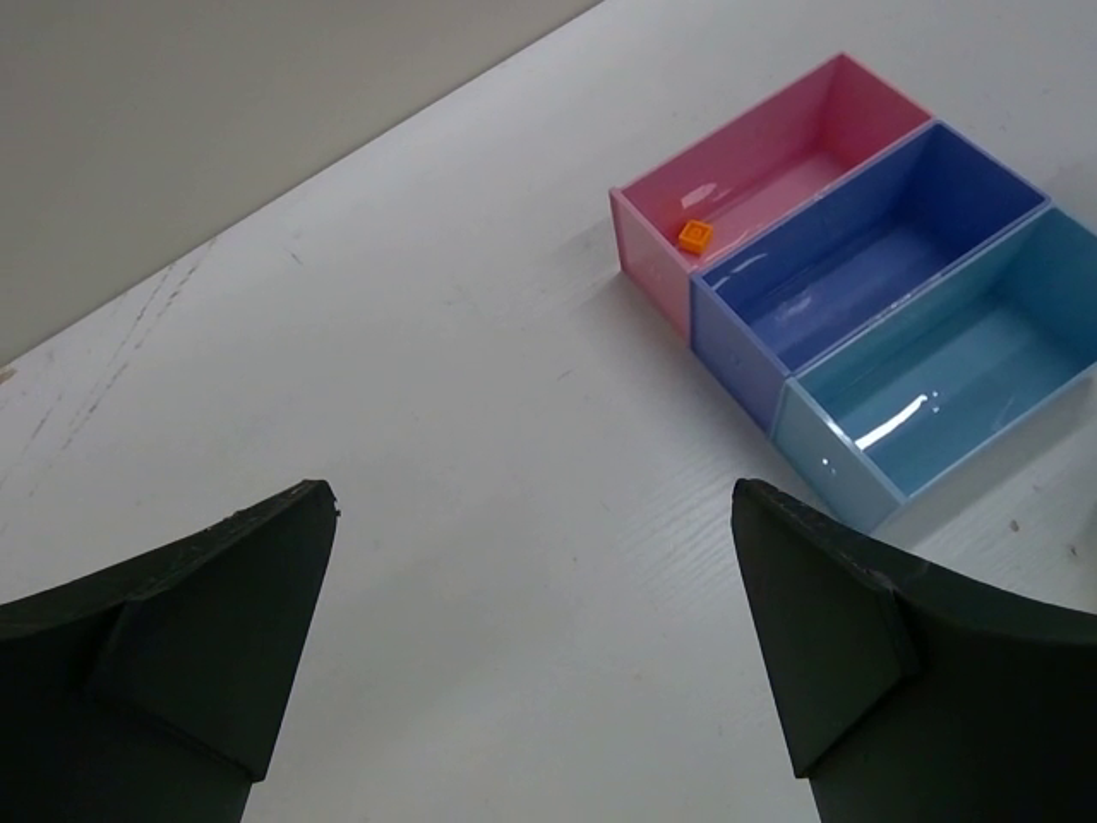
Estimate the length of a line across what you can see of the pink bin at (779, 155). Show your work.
Real span ~ 17.7 cm
Opposite edges: (634, 278), (865, 69)
Apparent span = sqrt((865 - 634)**2 + (278 - 69)**2) = 312 px
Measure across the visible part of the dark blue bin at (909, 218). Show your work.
Real span ~ 17.8 cm
Opposite edges: (712, 370), (980, 151)
Apparent span = sqrt((980 - 712)**2 + (370 - 151)**2) = 346 px
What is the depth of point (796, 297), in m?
0.405
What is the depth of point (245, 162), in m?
0.487
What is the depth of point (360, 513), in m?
0.400
